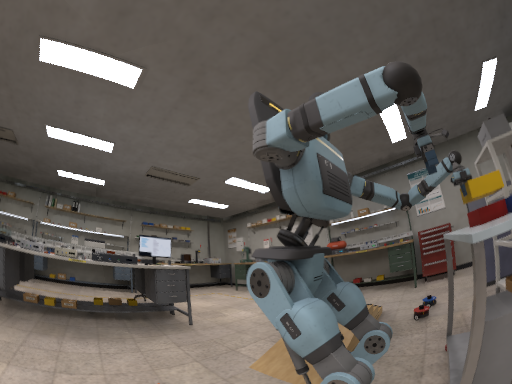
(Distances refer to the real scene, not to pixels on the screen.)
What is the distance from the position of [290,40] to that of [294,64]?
290 mm

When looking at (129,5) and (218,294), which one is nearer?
(129,5)

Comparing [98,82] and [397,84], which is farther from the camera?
[98,82]

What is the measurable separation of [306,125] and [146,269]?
2.970 meters

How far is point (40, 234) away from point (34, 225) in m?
0.314

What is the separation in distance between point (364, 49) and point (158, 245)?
11.894ft

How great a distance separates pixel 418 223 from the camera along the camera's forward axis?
10.416 feet

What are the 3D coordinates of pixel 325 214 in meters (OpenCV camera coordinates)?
(0.259, 0.084, 0.725)

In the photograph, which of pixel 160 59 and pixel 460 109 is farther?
pixel 460 109

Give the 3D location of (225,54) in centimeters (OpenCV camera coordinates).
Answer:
(-27.8, -125.3, 154.7)

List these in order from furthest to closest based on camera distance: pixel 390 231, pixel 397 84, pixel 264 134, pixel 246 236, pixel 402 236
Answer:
pixel 246 236, pixel 390 231, pixel 402 236, pixel 264 134, pixel 397 84

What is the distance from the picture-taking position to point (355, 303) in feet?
2.183

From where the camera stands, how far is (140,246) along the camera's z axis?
2556 mm

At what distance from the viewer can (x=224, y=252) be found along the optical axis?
749.1 cm

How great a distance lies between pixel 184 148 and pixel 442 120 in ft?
14.527

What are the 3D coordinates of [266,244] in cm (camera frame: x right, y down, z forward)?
(32.1, 160.3, 606.7)

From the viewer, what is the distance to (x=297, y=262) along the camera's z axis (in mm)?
718

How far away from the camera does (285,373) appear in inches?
40.48

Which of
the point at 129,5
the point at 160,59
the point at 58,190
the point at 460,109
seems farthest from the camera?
the point at 58,190

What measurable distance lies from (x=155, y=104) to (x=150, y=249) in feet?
6.642

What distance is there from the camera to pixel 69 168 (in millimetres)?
3003

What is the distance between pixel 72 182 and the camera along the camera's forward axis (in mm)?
3623

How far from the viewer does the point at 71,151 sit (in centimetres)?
250.2
